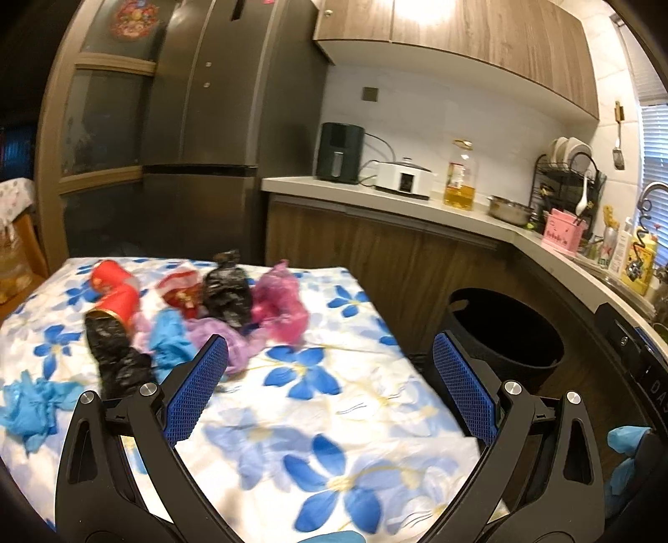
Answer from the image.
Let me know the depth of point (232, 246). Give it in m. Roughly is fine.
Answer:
about 0.96 m
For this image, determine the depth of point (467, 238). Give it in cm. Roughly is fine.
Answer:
about 83 cm
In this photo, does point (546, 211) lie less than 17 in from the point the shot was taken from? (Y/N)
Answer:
N
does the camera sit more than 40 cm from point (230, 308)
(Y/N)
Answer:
N
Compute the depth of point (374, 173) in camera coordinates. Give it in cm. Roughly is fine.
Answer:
about 129 cm
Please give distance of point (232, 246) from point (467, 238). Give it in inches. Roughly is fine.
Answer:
about 35 in
